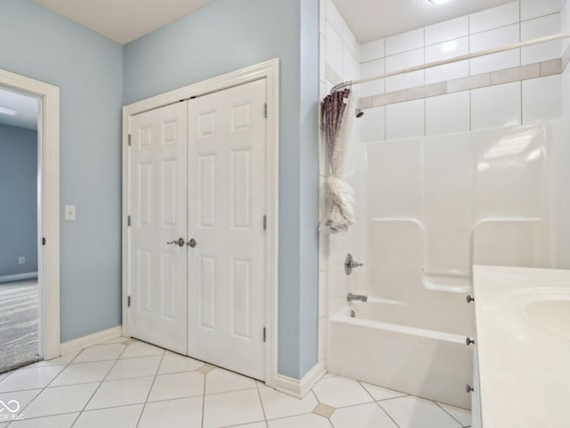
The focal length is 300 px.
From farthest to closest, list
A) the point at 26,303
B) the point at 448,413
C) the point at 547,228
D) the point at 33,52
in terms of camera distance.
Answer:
the point at 26,303 → the point at 33,52 → the point at 547,228 → the point at 448,413

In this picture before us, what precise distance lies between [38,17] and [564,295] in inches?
129

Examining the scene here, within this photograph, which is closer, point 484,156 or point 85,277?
point 484,156

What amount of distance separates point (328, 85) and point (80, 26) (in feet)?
6.48

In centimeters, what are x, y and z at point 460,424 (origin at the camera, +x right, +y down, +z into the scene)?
(84, 100, 142)

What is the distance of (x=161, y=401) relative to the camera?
5.48 ft

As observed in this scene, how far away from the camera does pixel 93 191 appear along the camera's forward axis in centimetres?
248

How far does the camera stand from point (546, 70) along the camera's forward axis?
1992 millimetres

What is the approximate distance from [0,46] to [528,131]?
3.42 metres

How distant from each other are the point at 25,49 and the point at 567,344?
307cm

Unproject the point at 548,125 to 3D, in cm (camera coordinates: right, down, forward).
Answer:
(163, -55, 181)

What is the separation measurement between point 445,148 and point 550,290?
149 cm

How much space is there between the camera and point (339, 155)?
183cm

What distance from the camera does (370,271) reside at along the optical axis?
95.4 inches

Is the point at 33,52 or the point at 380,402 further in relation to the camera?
the point at 33,52

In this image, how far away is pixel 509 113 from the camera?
2.11m

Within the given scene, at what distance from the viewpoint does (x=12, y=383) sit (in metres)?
1.89

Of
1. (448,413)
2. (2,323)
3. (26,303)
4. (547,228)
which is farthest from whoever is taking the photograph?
(26,303)

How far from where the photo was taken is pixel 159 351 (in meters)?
2.31

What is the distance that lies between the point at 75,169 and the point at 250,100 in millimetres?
1497

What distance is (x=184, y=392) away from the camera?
5.76 ft

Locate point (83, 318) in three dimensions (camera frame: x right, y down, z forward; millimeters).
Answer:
(-1537, 798, 2402)

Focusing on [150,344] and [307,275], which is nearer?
[307,275]
